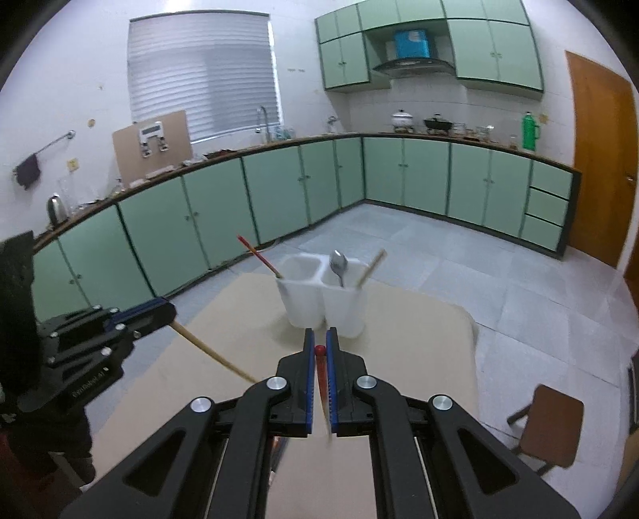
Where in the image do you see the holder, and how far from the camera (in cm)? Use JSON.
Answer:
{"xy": [324, 300], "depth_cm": 38.1}

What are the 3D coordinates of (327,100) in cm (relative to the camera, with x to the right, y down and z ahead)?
(9.2, -204.9, 240.8)

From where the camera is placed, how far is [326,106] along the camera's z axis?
7.972 feet

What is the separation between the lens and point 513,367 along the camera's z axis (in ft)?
2.470

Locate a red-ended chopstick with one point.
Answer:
[320, 369]

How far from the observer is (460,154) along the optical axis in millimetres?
1636

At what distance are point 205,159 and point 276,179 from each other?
568 millimetres

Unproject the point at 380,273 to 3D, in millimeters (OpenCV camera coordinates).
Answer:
(369, 8, 1461)

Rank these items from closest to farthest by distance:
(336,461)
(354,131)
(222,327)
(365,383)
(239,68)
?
(365,383), (336,461), (222,327), (239,68), (354,131)

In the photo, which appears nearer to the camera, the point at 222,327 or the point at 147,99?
the point at 222,327

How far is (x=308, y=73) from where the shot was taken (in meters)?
2.076

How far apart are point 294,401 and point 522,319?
141.4 cm

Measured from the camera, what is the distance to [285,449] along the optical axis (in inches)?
10.11

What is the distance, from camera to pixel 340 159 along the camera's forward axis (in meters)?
2.130

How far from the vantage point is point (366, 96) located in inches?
95.36

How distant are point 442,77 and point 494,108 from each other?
2.054ft

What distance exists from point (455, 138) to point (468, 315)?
6.171 feet

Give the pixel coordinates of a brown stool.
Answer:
(547,423)

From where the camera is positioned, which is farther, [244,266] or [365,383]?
[244,266]

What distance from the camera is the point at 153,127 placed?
1.118 m
